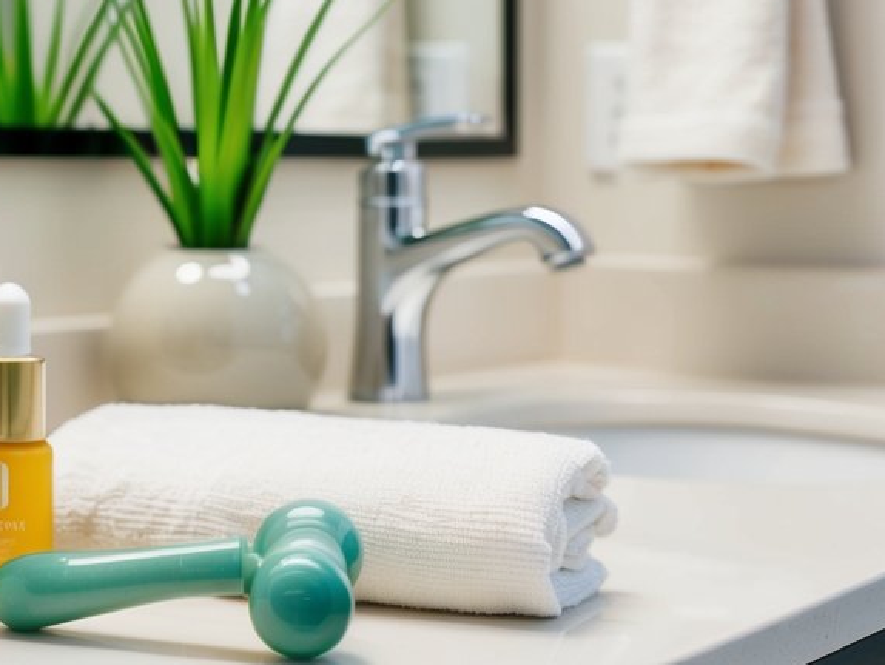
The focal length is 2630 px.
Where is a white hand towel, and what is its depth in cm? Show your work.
Pixel: (356, 468)
Opposite edges: (53, 455), (609, 529)
Apparent size = √((609 - 53)² + (529 - 455)²) = 561 px
True size ≈ 19.8 cm
Distance = focal length × true size / apparent size = 2630 × 19.8 / 561 = 92.8 cm
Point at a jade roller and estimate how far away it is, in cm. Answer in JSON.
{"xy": [224, 567], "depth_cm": 85.7}
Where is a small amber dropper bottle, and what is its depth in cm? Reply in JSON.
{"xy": [6, 446], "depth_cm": 92.5}
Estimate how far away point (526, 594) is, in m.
0.877
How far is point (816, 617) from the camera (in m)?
0.897
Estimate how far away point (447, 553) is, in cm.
88.6
